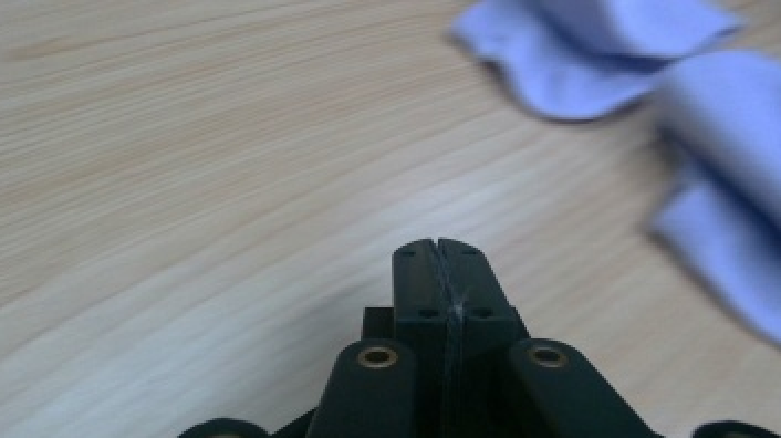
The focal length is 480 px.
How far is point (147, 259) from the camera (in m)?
0.133
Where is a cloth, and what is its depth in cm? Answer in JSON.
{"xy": [755, 222], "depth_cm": 15.4}
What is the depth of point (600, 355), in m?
0.133
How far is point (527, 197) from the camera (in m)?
0.157
